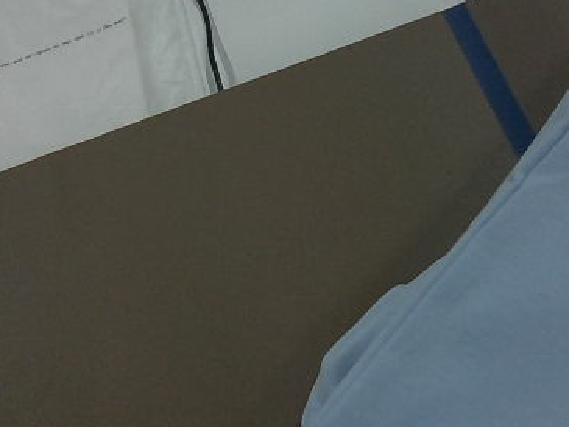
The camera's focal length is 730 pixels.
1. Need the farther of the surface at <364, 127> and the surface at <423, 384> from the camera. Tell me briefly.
Farther: the surface at <364, 127>
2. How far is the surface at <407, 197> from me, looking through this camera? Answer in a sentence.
It's roughly 11.4 in from the lens.
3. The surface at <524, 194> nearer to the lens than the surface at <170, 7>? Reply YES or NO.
YES.
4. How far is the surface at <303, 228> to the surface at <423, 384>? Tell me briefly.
Around 3.1 in, point to point.
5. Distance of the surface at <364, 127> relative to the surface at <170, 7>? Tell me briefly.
~9.9 in
